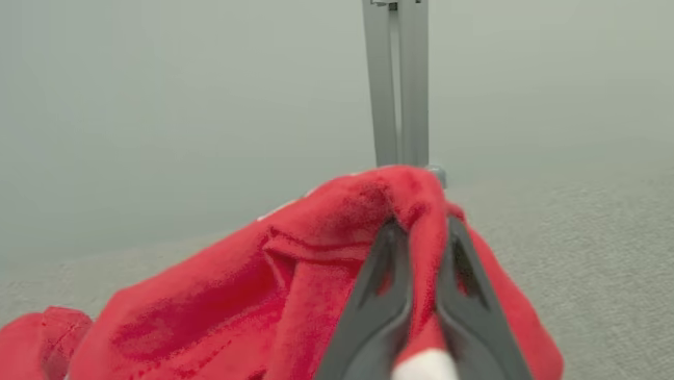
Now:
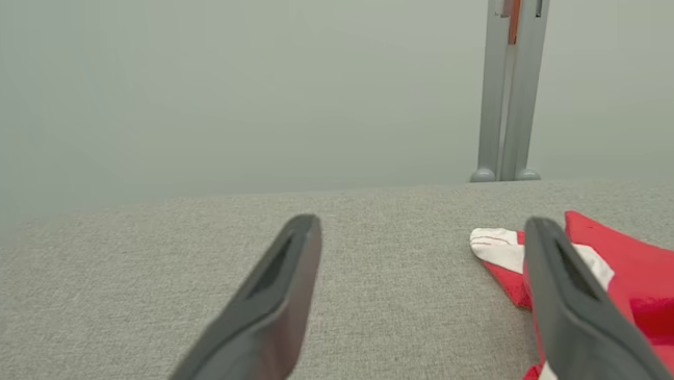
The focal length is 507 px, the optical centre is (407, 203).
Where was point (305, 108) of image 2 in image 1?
[170, 129]
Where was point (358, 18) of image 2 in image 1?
[214, 21]
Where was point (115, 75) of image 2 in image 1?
out of view
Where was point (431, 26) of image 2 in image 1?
[301, 23]
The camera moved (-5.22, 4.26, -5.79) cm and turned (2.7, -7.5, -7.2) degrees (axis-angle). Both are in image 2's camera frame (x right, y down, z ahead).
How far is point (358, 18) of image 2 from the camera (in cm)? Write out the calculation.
Match in image 1: (214, 21)
Lens distortion: small
Without the rotation = (214, 21) rotated by (-2.7, 7.5, 7.2) degrees = (310, 36)
Disparity in x = 310 - 358 = -48 px
Pixels from centre = 310 - 407 = -97 px
Depth = (focal length × move right - pixels from centre × move ahead) / disparity = (507 × (-5.22) - (-97) × (-5.79)) / (-48) = (-2646.54 - 561.63) / (-48) = -3208.17 / (-48) = 66.8 cm
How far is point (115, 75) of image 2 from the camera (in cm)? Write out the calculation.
Match in image 1: out of view, so can't triangulate
Depth by eye ≈ 67.0 cm
